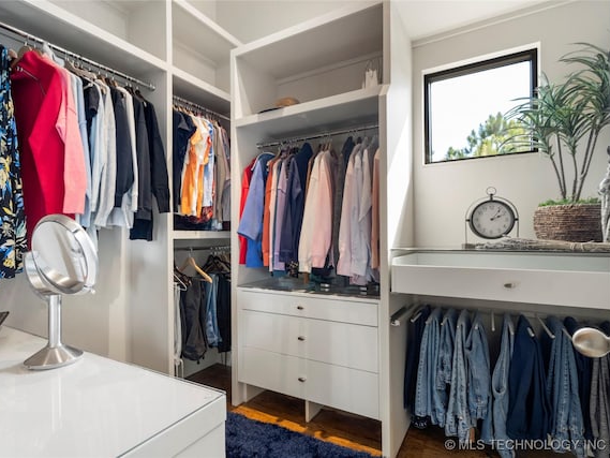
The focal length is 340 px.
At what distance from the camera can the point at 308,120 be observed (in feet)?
6.95

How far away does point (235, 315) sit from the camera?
213 cm

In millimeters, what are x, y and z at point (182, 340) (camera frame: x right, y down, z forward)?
(-799, 728, 2177)

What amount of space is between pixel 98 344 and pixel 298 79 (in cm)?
227

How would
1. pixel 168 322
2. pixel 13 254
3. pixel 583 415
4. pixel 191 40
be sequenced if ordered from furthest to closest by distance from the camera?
pixel 191 40 → pixel 168 322 → pixel 583 415 → pixel 13 254

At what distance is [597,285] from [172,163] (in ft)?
7.07

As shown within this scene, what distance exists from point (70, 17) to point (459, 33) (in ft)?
7.19

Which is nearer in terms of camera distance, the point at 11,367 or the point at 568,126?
the point at 11,367

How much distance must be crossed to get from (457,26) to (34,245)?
98.0 inches

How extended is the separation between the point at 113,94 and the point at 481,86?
86.9 inches

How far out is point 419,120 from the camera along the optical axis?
2.29 meters

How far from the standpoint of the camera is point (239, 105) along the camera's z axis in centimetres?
225

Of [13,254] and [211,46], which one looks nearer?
[13,254]

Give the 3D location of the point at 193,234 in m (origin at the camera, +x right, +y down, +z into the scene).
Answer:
(-0.74, 0.04, 2.20)

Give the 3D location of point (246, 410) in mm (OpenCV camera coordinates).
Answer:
(-366, 1122, 2073)

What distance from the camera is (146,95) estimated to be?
207 cm

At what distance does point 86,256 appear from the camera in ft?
2.87

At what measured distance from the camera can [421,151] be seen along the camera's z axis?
2285 mm

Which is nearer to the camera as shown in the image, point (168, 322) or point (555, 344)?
point (555, 344)

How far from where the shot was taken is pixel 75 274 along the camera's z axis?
886 mm

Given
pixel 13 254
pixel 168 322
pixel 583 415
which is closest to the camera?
pixel 13 254

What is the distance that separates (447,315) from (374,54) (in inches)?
67.8

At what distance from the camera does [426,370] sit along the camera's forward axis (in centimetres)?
182
